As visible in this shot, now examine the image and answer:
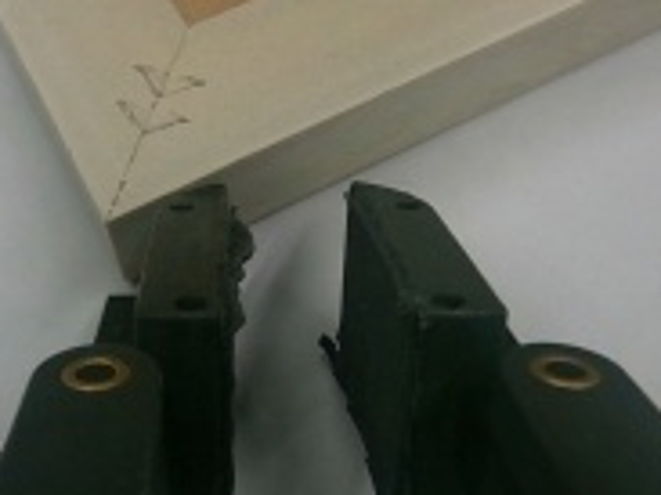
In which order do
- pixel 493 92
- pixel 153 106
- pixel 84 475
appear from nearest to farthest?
pixel 84 475
pixel 153 106
pixel 493 92

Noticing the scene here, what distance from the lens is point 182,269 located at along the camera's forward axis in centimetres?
8.1

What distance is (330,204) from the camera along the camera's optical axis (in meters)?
0.115

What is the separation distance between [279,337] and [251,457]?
0.057ft

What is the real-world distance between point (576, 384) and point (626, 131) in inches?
2.77

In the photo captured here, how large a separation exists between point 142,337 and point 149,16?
58 mm

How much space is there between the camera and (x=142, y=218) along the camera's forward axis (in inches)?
3.73

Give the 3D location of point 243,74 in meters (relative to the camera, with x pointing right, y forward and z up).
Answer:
(-0.012, 0.110, 0.024)

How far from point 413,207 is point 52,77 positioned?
0.172ft

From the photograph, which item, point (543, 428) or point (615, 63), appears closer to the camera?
point (543, 428)

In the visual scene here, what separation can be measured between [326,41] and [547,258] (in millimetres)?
45

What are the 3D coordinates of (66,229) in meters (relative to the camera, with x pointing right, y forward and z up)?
(-0.040, 0.115, 0.003)

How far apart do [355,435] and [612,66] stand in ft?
0.253

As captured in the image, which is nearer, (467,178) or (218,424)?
(218,424)

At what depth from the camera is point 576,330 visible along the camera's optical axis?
0.378 ft

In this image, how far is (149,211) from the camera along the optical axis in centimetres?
9.4

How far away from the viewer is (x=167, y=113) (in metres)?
0.105

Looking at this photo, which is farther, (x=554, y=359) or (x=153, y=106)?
(x=153, y=106)

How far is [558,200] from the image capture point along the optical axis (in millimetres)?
125

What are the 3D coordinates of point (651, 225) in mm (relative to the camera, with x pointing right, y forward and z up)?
(48, 124, 3)

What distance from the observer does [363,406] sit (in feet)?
0.305

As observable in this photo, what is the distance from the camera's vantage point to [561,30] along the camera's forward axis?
4.94 inches

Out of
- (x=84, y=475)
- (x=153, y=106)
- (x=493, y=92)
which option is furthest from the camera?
(x=493, y=92)
